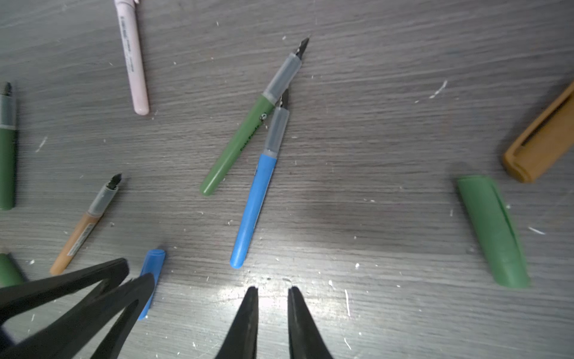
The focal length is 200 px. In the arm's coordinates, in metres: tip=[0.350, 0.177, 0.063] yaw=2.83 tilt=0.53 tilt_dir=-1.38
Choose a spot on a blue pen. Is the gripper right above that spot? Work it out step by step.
Blue pen: at (255, 202)
Spot straight below the gripper: (297, 257)
Gap right in the image ≈ -0.029 m
Gap up in the image ≈ 0.037 m
Image right, in the arm's axes = (cos(yaw), sin(yaw)) = (cos(2.83), sin(2.83)) = (-0.952, 0.307)
Image up, in the arm's axes = (-sin(yaw), cos(yaw)) = (-0.307, -0.952)
Move = gap right · image right + gap up · image up = -0.029 · (-0.952, 0.307) + 0.037 · (-0.307, -0.952) = (0.016, -0.044) m
Target = tip + move = (0.350, 0.177) + (0.016, -0.044) = (0.366, 0.133) m
Length of the move = √(0.016² + (-0.044)²) = 0.047 m
Lined up (within 0.02 m)? 0.047 ≥ 0.02, so no
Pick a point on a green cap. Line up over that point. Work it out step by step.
Green cap: at (493, 229)
Spot straight below the gripper: (297, 257)
Gap right in the image ≈ 0.107 m
Gap up in the image ≈ 0.028 m
Image right, in the arm's axes = (cos(yaw), sin(yaw)) = (cos(2.83), sin(2.83)) = (-0.952, 0.307)
Image up, in the arm's axes = (-sin(yaw), cos(yaw)) = (-0.307, -0.952)
Move = gap right · image right + gap up · image up = 0.107 · (-0.952, 0.307) + 0.028 · (-0.307, -0.952) = (-0.110, 0.006) m
Target = tip + move = (0.350, 0.177) + (-0.110, 0.006) = (0.240, 0.183) m
Length of the move = √((-0.110)² + 0.006²) = 0.110 m
Lined up before the move (within 0.02 m)? 0.110 ≥ 0.02, so no
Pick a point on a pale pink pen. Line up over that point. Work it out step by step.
Pale pink pen: at (132, 59)
Spot straight below the gripper: (297, 257)
Gap right in the image ≈ -0.131 m
Gap up in the image ≈ 0.140 m
Image right, in the arm's axes = (cos(yaw), sin(yaw)) = (cos(2.83), sin(2.83)) = (-0.952, 0.307)
Image up, in the arm's axes = (-sin(yaw), cos(yaw)) = (-0.307, -0.952)
Move = gap right · image right + gap up · image up = -0.131 · (-0.952, 0.307) + 0.140 · (-0.307, -0.952) = (0.082, -0.173) m
Target = tip + move = (0.350, 0.177) + (0.082, -0.173) = (0.432, 0.004) m
Length of the move = √(0.082² + (-0.173)²) = 0.191 m
Lined up before the move (within 0.02 m)? 0.191 ≥ 0.02, so no
